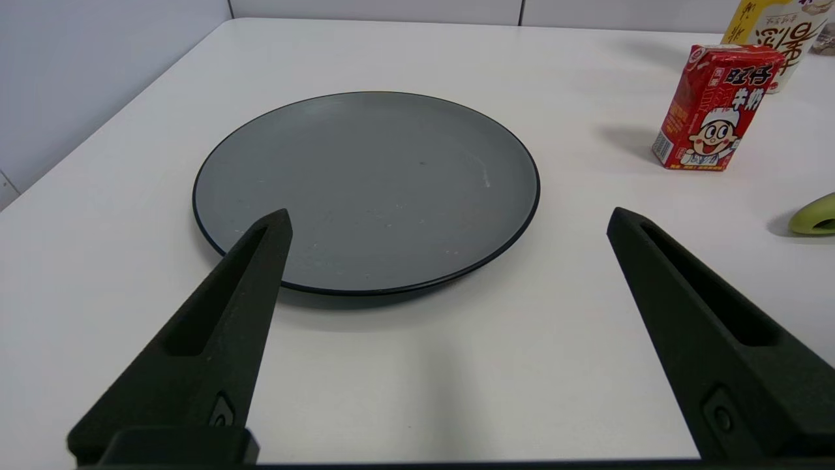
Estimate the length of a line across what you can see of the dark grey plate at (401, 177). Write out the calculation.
Physical size ≈ 21.3 cm
Opposite edges: (193, 193), (539, 193)
Apparent size = 539 - 193 = 346 px
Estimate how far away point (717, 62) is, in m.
0.28
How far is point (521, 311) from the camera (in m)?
0.22
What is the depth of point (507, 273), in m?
0.24
